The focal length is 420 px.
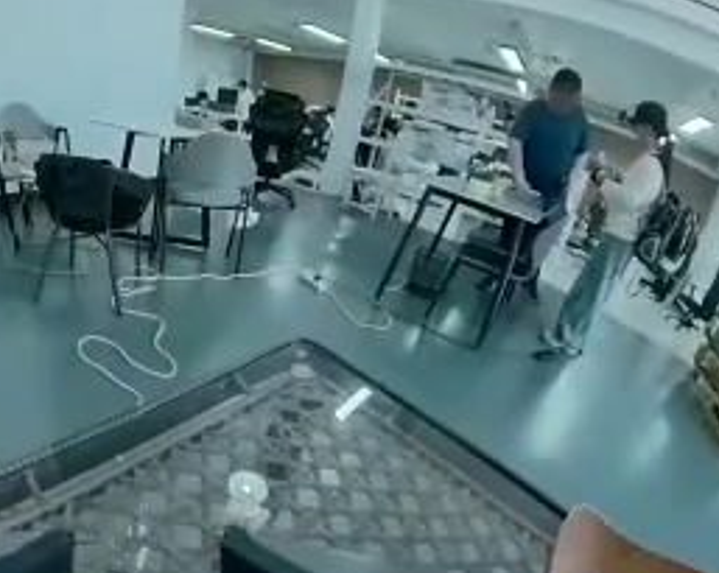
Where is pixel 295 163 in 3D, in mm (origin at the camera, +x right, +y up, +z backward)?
(-559, 1182, -4097)

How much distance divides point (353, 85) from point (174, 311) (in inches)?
148.44

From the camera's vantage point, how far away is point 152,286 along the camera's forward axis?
199.7 centimetres

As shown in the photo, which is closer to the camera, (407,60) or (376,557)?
(376,557)

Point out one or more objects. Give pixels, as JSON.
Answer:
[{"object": "mesh", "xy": [384, 470]}]

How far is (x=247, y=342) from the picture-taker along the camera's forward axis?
6.073 feet

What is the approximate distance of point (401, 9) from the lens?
15.203ft

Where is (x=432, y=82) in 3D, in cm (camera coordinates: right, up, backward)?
(85.9, 208.8, -459.2)

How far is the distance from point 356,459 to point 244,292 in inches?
74.54

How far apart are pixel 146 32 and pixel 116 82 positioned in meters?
0.565

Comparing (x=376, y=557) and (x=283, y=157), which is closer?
(x=376, y=557)

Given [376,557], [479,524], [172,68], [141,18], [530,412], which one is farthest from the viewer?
[172,68]

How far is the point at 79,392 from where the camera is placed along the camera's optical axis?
3.862 ft

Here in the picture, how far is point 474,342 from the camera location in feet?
8.553

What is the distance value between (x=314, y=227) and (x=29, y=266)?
237.2 cm

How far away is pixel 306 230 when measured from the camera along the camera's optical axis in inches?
139.98

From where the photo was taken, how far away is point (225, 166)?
80.12 inches

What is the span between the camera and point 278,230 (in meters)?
3.352
